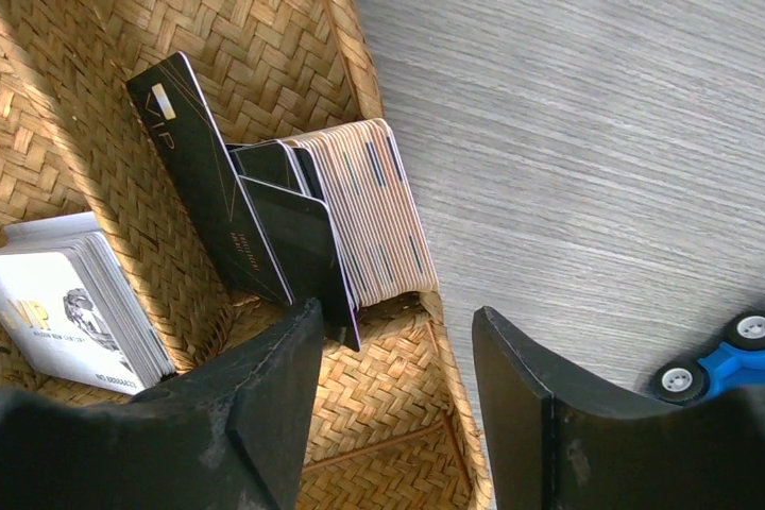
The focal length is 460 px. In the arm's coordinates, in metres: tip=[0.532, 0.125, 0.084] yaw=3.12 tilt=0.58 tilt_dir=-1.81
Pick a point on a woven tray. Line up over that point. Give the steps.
Woven tray: pixel (405, 429)
Spot straight below the gripper: (395, 304)
Error right in the picture ≈ 0.012 m
Error up in the picture ≈ -0.100 m
Picture right, in the arm's axes = (cos(yaw), sin(yaw)) = (cos(3.12), sin(3.12)) = (-1.000, 0.022)
Picture up, in the arm's axes = (-sin(yaw), cos(yaw)) = (-0.022, -1.000)
Move = error right × picture right + error up × picture up = 0.012 × (-1.000, 0.022) + (-0.100) × (-0.022, -1.000) = (-0.010, 0.100) m
Target = tip + move = (0.532, 0.125) + (-0.010, 0.100) = (0.522, 0.225) m
Distance to move = √((-0.010)² + 0.100²) = 0.100 m
Lined up already (within 0.02 m)? 0.100 ≥ 0.02, so no
